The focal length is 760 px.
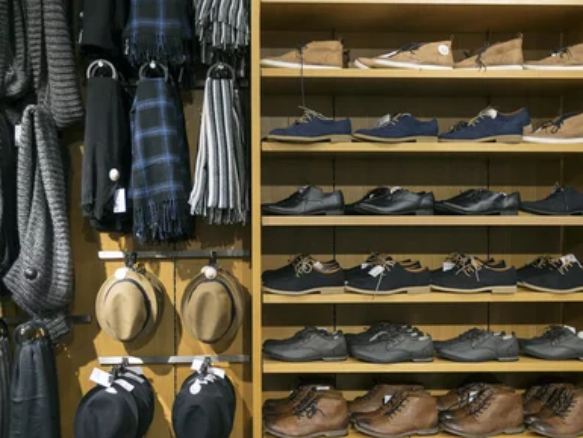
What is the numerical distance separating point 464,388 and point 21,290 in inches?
69.3

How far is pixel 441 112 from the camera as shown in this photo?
10.6 feet

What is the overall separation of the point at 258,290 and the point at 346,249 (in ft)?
1.85

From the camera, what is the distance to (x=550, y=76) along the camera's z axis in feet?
9.42

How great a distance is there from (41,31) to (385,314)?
70.3 inches

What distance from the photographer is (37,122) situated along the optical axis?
2.86 m

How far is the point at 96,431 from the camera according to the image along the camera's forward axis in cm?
273

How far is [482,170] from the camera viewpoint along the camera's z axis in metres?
3.24

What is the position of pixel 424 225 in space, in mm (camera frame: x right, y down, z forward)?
(516, 24, 2963)

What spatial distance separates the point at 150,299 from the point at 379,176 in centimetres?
108

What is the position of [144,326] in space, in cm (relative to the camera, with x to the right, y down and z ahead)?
(-56, 41, 290)

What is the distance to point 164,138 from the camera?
111 inches

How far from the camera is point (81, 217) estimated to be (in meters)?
3.12

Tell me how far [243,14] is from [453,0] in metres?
0.78

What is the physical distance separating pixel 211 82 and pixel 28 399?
1.37 m

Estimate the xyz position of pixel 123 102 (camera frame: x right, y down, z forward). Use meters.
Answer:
(-0.65, -0.45, 2.94)

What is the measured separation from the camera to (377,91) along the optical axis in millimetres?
3122

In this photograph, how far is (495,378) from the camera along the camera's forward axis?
10.6 feet
